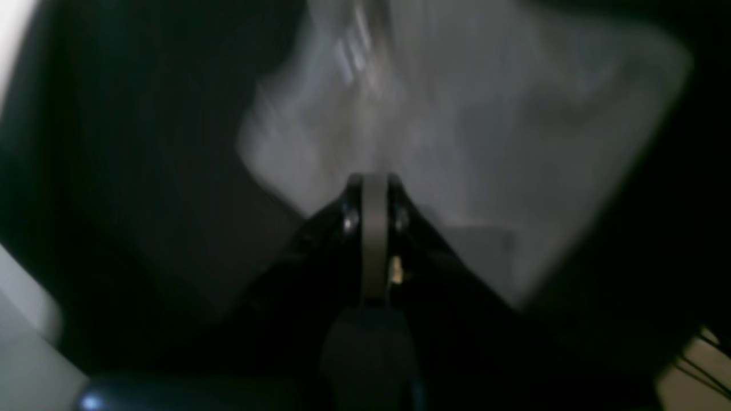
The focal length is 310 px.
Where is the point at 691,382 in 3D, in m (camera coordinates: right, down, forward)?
(0.214, 0.117, 0.203)

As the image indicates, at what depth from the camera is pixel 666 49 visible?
0.564ft

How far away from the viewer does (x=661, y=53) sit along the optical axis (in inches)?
6.81

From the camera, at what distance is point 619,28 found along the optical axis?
175mm

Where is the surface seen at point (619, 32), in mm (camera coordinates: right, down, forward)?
(143, -102, 175)

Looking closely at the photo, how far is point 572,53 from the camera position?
0.181m

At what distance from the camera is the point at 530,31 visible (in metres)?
0.182

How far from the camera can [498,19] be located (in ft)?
0.602

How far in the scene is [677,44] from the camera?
0.170 m

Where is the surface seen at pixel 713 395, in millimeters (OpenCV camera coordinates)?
(230, 126, 202)

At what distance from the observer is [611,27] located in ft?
0.577

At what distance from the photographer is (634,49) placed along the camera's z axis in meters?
0.176
